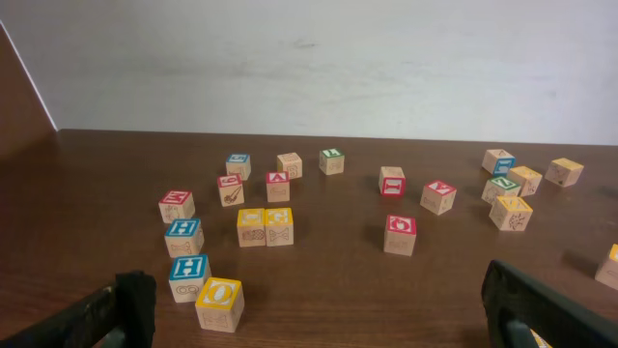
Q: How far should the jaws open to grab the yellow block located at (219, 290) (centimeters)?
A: Somewhere near 3 centimetres.
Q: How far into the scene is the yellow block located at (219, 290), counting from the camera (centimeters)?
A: Somewhere near 26 centimetres.
